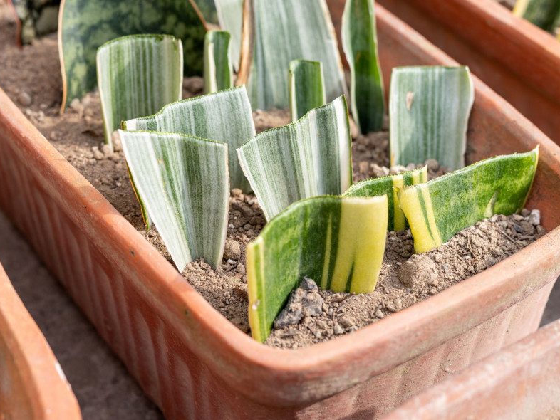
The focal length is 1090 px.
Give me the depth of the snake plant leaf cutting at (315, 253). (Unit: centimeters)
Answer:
50.5
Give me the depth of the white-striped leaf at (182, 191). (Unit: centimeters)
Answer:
52.8
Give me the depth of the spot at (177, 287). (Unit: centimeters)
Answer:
48.1
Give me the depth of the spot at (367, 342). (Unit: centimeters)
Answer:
45.9
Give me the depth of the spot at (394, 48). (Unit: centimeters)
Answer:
67.5
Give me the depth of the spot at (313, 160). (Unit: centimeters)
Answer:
55.2
